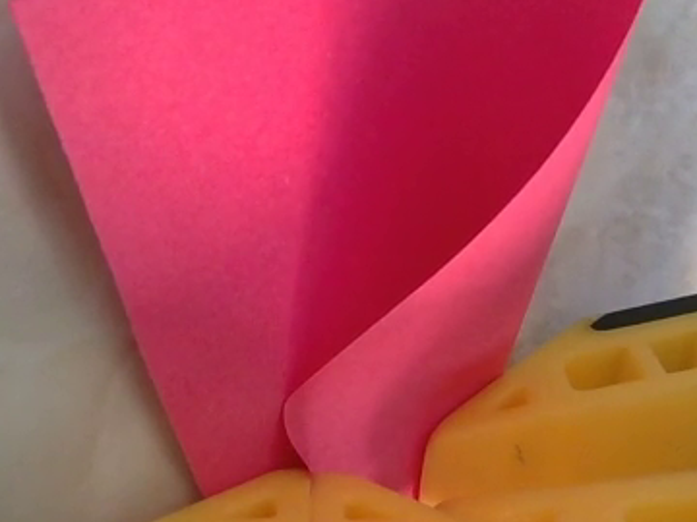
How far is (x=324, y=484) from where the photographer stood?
0.09 metres

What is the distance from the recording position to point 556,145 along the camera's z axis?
3.47 inches

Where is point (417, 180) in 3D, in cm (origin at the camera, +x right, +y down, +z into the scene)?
(0.7, -0.9, 8.4)

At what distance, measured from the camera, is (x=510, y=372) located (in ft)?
0.34

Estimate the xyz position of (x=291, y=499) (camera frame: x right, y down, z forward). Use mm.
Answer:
(-6, 25, 82)

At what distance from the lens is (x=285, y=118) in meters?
0.07

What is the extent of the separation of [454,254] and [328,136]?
0.069 feet

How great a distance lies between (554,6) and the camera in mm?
83

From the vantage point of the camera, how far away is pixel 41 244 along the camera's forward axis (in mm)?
65

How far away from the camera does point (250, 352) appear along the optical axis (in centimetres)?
7.9

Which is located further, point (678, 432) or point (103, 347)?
point (678, 432)

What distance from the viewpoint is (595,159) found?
13.6 cm

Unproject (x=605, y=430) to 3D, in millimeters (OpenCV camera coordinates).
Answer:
(30, 20, 93)

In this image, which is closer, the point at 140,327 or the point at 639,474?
the point at 140,327

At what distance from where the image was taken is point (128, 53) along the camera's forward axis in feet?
0.21

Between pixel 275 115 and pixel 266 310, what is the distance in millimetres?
20

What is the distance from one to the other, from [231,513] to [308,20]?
0.05 meters

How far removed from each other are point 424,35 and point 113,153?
0.117ft

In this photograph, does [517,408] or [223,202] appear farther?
[517,408]

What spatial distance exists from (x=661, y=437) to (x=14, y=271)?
0.07m

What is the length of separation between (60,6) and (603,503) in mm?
70
